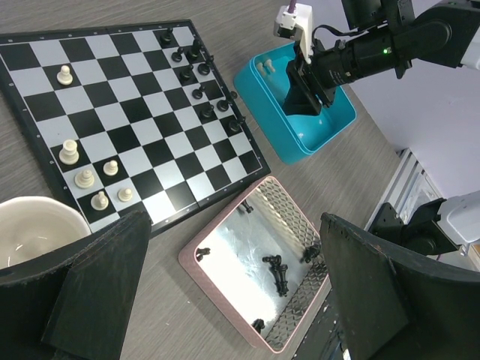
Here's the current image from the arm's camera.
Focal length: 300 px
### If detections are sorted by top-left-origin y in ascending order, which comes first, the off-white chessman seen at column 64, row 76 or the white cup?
The off-white chessman

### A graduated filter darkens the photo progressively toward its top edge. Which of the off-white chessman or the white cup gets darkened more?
The off-white chessman

